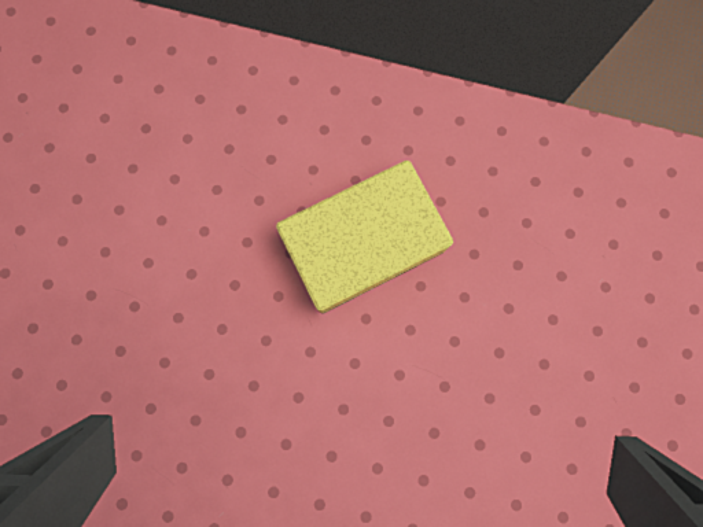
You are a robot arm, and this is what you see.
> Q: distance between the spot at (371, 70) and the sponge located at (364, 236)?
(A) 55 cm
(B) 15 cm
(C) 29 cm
B
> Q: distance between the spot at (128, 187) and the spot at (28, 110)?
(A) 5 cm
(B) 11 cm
B
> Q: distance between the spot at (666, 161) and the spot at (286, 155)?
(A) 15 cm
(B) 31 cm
B
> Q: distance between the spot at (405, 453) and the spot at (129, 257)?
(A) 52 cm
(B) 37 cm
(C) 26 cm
C
